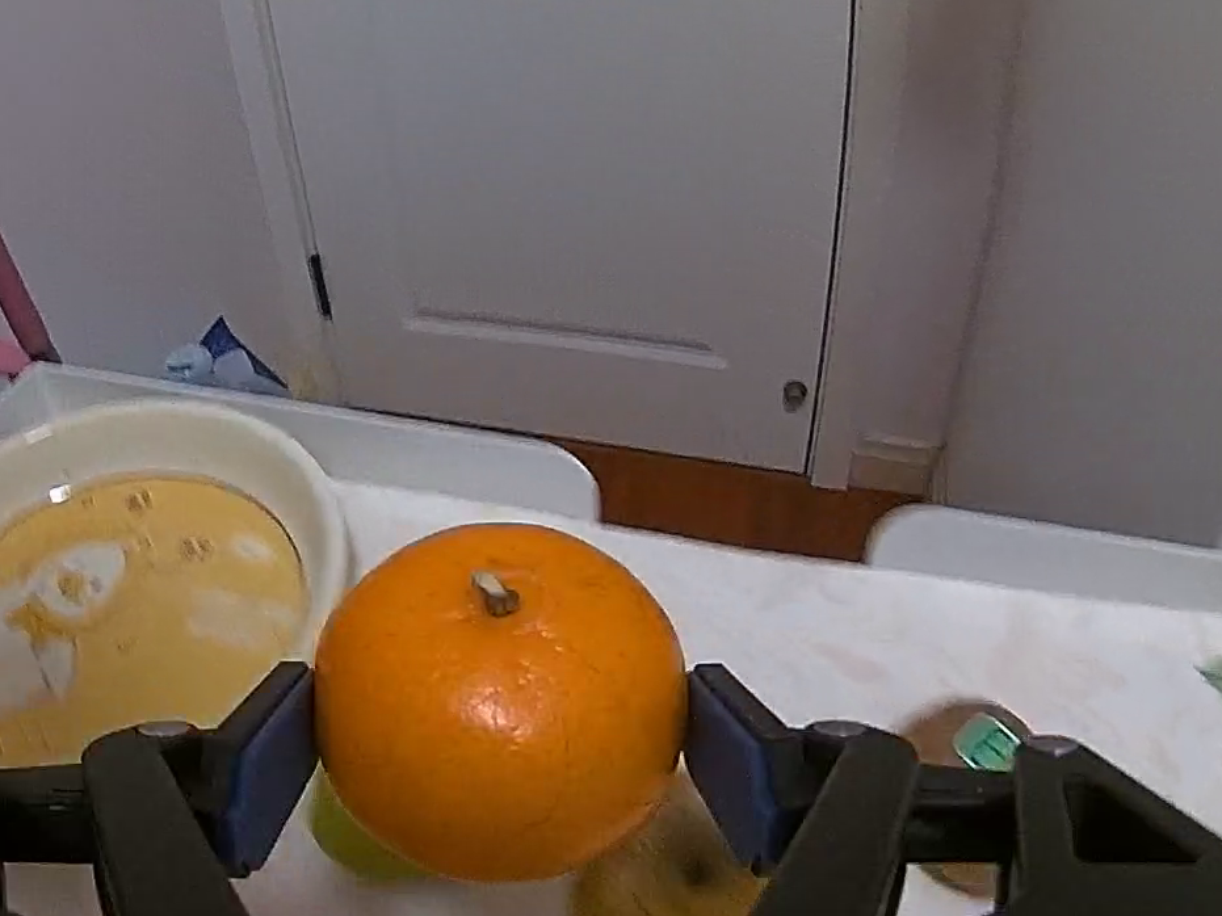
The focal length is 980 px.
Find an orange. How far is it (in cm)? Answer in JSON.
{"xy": [498, 700], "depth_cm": 11.9}
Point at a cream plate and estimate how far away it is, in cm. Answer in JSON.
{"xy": [104, 558], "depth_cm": 37.9}
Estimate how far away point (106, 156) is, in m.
1.077
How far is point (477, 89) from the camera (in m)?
1.200
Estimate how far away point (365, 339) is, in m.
1.549
